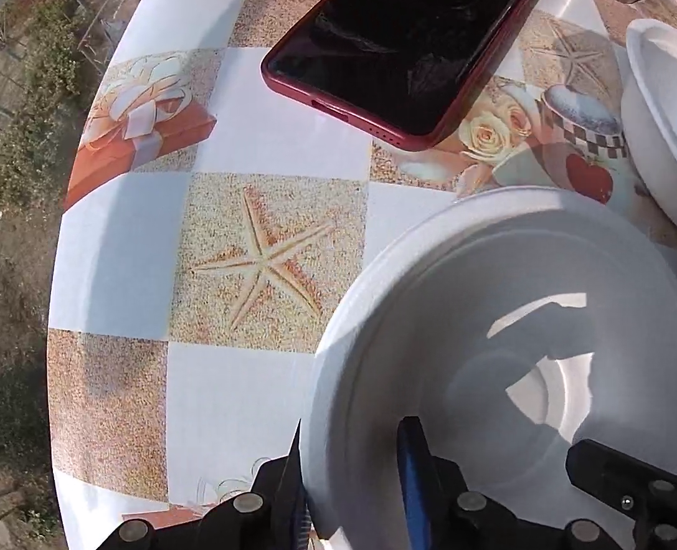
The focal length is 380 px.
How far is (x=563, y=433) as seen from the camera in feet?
0.372

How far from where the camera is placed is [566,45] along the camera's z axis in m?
0.140

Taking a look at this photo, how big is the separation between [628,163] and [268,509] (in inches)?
7.44

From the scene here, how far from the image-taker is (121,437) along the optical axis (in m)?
0.114

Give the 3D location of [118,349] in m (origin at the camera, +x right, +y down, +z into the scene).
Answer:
(-0.078, 0.023, 0.118)

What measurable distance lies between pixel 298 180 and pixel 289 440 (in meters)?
0.085

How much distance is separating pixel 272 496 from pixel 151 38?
18.5 centimetres

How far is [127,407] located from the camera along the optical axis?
0.378ft

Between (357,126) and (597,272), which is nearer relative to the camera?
(597,272)

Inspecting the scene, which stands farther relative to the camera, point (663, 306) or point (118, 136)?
point (118, 136)

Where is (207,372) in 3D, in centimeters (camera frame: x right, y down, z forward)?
(-4.3, 3.1, 11.7)

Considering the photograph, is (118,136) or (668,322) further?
(118,136)

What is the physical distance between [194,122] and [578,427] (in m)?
0.182

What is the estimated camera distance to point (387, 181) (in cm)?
12.6

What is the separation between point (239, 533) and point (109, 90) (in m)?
0.173

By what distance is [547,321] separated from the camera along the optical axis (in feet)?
0.386

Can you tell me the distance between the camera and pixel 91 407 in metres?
0.115

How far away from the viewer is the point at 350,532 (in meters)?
0.080

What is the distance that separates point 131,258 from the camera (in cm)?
12.1

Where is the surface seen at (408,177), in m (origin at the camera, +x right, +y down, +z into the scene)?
(0.023, -0.034, 0.127)

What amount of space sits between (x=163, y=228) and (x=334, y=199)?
5.9cm
